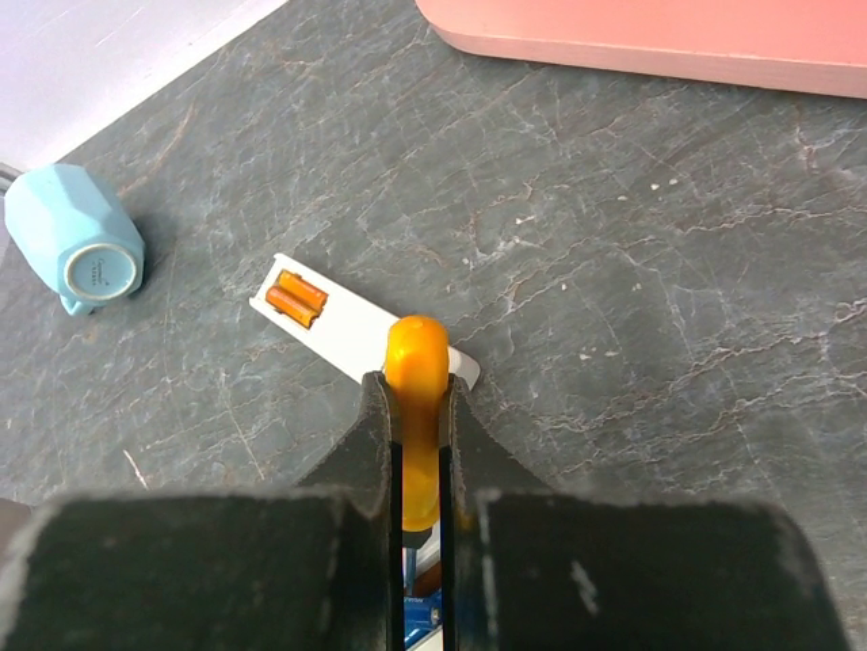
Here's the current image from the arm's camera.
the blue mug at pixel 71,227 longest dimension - 0.119 m
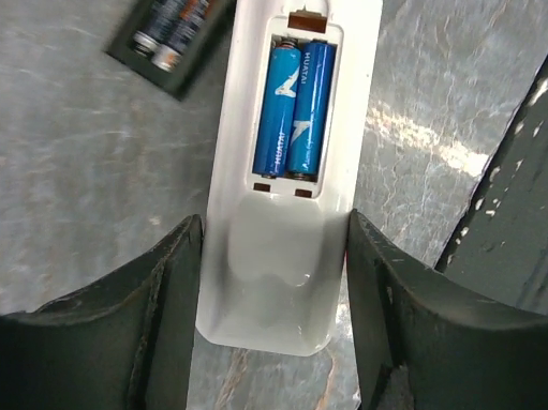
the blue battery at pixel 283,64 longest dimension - 0.045 m
